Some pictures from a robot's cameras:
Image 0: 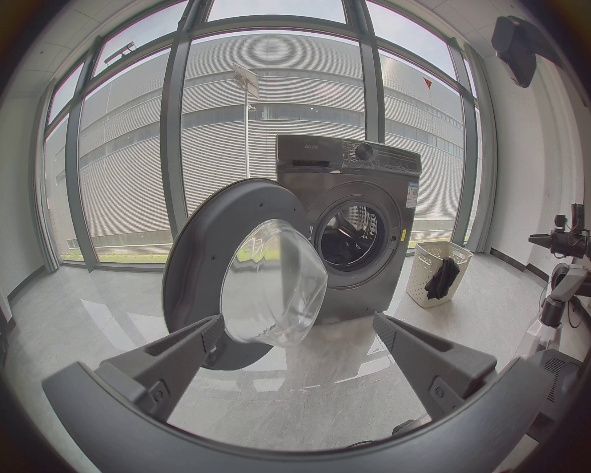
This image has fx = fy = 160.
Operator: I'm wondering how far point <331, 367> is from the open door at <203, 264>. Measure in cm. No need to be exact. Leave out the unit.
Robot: 66
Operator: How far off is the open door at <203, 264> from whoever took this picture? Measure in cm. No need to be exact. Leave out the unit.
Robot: 20
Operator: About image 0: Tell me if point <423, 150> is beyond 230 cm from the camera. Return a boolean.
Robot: False
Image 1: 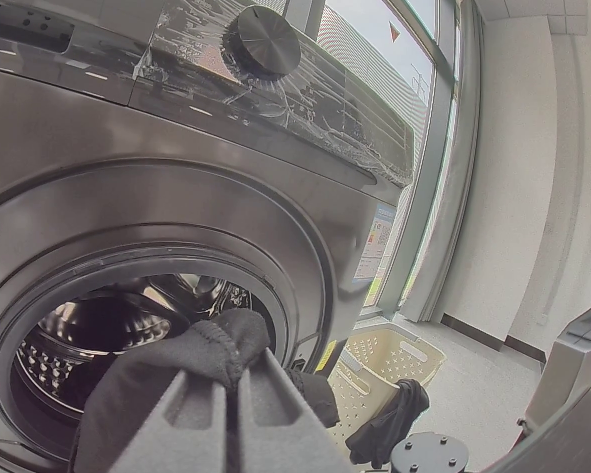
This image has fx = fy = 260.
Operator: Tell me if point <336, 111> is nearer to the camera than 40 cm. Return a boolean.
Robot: True
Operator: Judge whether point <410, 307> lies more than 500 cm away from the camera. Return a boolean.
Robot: False
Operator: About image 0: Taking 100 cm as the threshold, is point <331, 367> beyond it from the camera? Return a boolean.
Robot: False
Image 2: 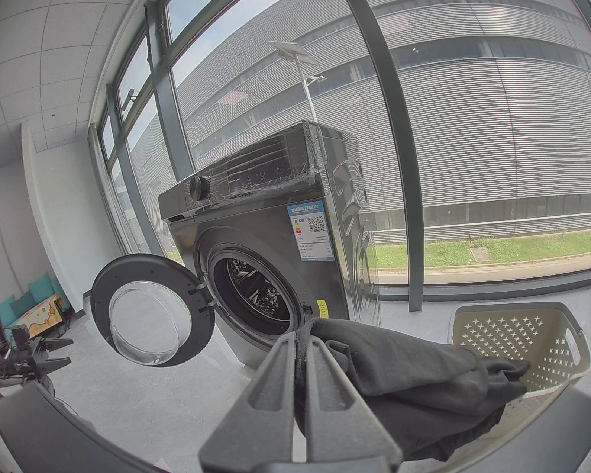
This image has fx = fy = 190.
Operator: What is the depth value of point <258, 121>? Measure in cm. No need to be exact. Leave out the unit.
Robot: 99
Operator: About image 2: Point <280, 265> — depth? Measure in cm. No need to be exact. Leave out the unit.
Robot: 41
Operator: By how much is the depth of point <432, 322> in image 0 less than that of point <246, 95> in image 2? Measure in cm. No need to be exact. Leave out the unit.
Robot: 30
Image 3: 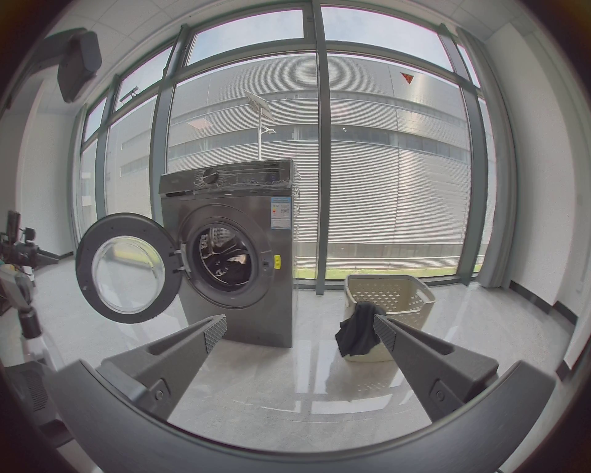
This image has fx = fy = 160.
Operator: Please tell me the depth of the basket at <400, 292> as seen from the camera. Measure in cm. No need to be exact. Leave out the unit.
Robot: 71
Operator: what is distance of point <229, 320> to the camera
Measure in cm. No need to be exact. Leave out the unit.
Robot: 67
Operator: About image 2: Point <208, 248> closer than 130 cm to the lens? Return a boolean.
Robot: True
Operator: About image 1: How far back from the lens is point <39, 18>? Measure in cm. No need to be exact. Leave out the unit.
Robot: 7
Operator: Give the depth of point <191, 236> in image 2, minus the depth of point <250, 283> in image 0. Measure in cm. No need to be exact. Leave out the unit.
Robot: 27
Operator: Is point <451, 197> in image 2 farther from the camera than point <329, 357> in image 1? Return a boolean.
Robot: True
